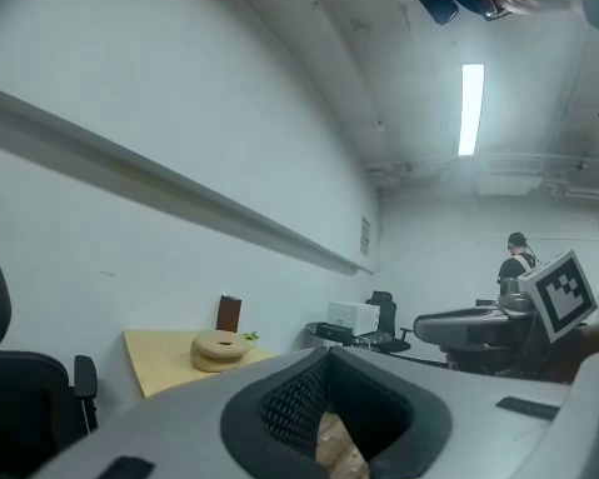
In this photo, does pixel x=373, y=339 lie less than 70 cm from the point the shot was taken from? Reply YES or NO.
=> NO
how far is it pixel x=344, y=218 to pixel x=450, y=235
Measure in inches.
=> Estimated: 79.7 in.
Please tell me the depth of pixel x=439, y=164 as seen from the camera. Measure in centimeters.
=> I'd estimate 240.4 cm.
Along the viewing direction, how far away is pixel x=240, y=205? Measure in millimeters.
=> Estimated at 1116 mm.
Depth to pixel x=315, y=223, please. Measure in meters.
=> I'd say 1.716 m.
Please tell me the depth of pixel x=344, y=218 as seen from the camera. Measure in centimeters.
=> Maybe 220.0 cm.
